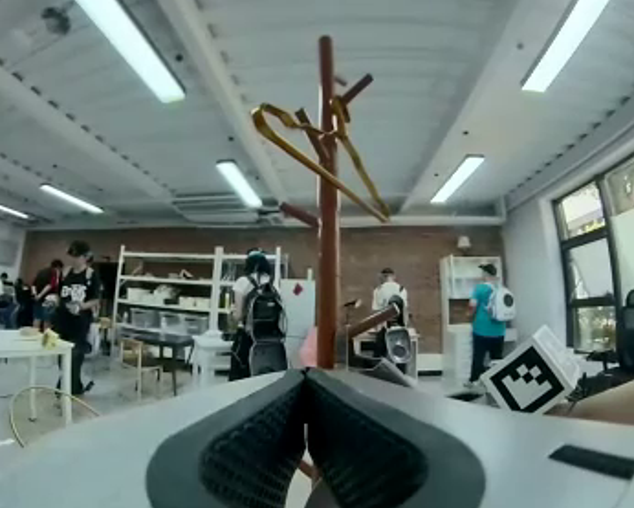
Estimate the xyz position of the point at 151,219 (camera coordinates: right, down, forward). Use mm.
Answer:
(-3198, -645, 4768)

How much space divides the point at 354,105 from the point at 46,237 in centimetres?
738.8

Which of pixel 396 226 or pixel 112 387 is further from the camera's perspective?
pixel 396 226

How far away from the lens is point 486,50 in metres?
1.457

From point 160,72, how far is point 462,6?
1.973m

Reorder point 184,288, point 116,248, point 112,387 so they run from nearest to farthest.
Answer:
point 112,387 → point 184,288 → point 116,248

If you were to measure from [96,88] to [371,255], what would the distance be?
4244 mm

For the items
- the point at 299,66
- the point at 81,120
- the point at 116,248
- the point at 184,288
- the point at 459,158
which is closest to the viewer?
the point at 299,66

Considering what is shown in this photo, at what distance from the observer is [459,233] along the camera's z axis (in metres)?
4.489

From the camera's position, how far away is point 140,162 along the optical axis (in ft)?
10.475

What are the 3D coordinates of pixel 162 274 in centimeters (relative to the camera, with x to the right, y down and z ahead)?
(-274.5, 39.3, 449.1)

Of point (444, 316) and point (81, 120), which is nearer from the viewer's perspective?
point (81, 120)

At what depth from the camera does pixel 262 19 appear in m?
1.407

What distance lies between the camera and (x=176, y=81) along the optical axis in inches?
58.87

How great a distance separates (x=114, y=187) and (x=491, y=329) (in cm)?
615.7

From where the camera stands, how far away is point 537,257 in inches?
142.88

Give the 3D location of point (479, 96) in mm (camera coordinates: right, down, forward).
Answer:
(1274, -1188, 1797)

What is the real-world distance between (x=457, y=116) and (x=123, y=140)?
355.9 cm

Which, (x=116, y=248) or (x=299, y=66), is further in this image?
(x=116, y=248)

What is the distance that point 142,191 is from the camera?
4.145 metres

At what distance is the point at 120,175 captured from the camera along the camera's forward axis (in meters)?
3.461

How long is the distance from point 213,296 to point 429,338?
3.426m

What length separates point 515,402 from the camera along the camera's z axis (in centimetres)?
22.4
